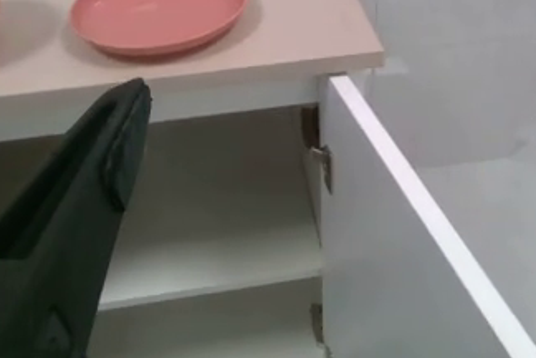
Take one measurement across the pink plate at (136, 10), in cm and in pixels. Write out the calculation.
Physical span ≈ 16.3 cm
Endpoints: (71, 10), (242, 10)
Span in the image = 242 - 71 = 171 px
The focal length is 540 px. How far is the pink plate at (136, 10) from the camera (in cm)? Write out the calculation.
Depth = focal length × physical span / span in the image = 540 × 16.3 / 171 = 51.5 cm
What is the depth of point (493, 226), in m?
1.243
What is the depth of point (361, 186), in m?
0.470
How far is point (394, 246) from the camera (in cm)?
42.5
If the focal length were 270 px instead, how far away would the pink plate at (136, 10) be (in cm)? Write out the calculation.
Depth = focal length × physical span / span in the image = 270 × 16.3 / 171 = 25.7 cm
